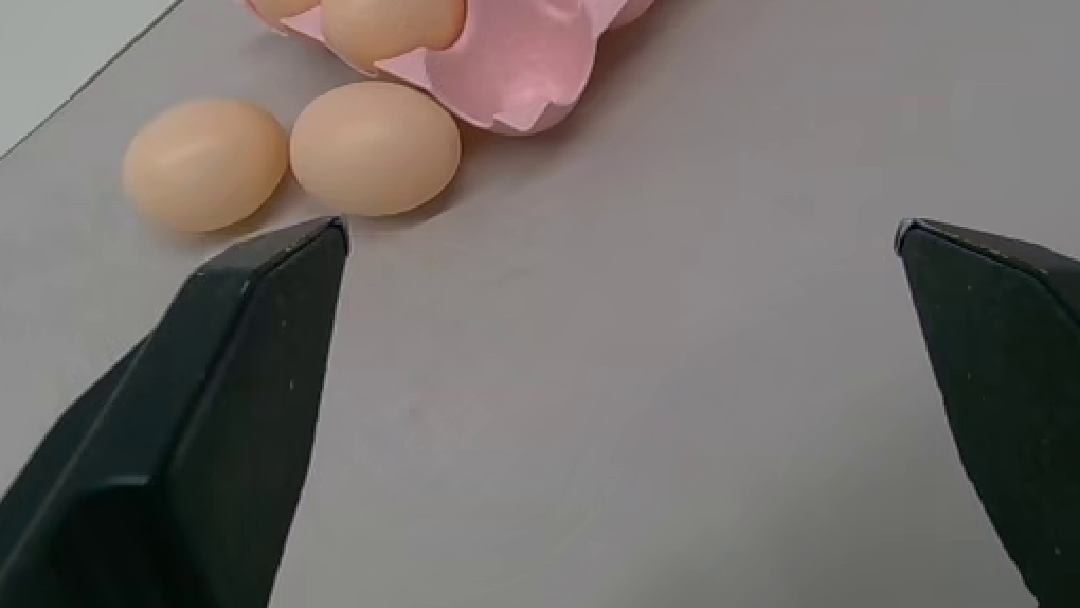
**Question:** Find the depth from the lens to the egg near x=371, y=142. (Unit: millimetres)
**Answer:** 228 millimetres

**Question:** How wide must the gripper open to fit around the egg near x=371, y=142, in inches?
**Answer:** 1.9 inches

